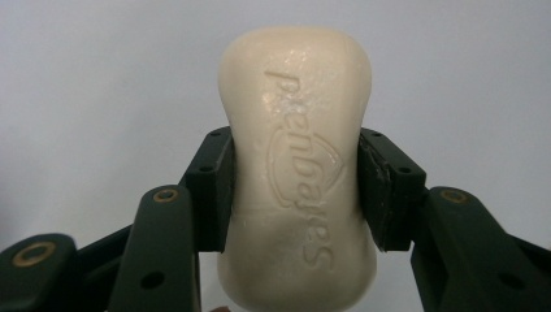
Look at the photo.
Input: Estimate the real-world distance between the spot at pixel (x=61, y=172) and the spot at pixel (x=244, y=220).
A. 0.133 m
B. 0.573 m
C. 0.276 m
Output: A. 0.133 m
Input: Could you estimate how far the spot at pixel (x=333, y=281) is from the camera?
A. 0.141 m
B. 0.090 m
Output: B. 0.090 m
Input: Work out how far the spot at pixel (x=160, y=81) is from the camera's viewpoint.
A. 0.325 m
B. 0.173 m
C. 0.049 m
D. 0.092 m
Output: B. 0.173 m
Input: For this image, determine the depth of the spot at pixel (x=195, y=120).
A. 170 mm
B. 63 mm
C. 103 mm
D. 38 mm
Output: A. 170 mm
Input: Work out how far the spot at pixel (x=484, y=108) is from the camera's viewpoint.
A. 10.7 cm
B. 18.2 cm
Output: B. 18.2 cm
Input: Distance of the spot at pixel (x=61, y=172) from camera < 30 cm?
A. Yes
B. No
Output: A. Yes
